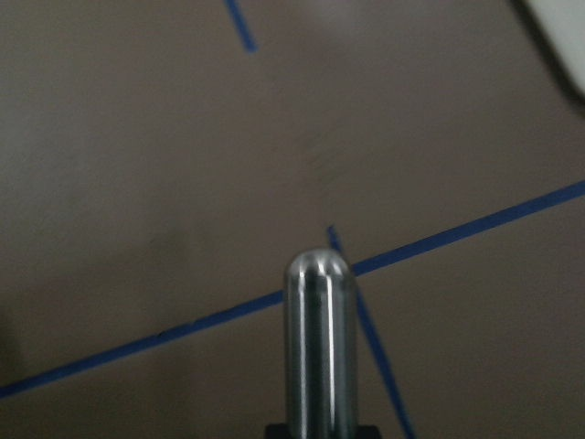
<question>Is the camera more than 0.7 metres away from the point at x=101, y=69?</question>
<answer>no</answer>
